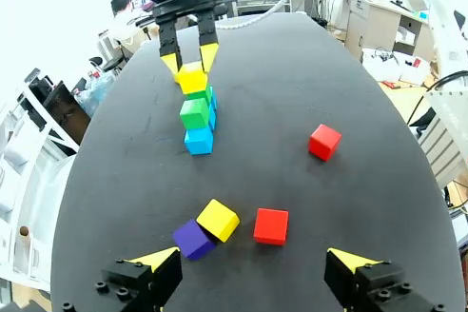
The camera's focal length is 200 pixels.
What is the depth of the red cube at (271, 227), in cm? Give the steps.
Real size ≈ 3.1 cm
Edge pixels: (255, 225), (287, 229)
Size in the image = √((287 - 255)² + (229 - 225)²) = 32 px
Distance = focal length · real size / size in the image = 200 · 3.1 / 32 = 19.4 cm
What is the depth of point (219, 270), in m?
0.198
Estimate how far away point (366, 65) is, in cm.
140.8
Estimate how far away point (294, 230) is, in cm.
21.1
